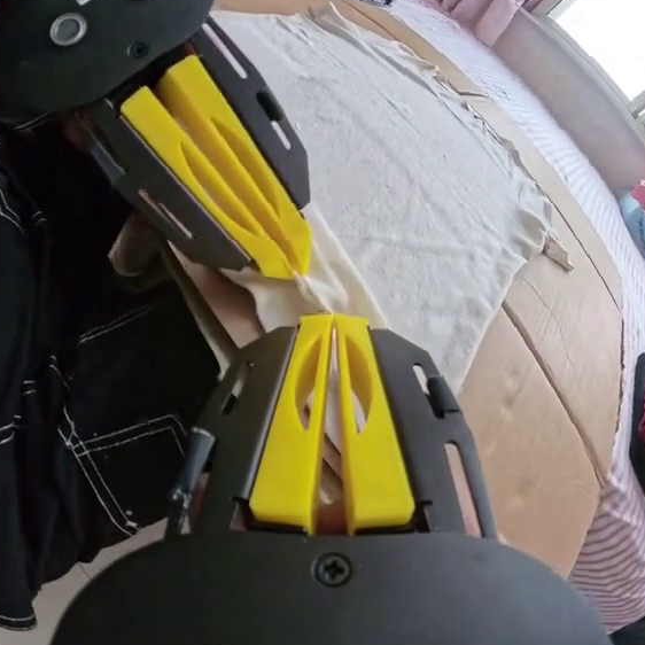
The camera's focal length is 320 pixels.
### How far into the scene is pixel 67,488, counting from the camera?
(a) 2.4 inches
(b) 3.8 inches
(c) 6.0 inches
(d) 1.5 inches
(c) 6.0 inches

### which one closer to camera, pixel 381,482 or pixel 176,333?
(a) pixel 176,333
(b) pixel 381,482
(b) pixel 381,482

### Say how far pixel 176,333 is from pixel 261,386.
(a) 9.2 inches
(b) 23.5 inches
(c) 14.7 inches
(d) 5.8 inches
(d) 5.8 inches

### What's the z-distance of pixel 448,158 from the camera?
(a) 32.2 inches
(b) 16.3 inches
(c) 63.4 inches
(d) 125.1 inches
(b) 16.3 inches

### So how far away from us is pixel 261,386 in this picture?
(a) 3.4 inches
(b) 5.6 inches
(a) 3.4 inches

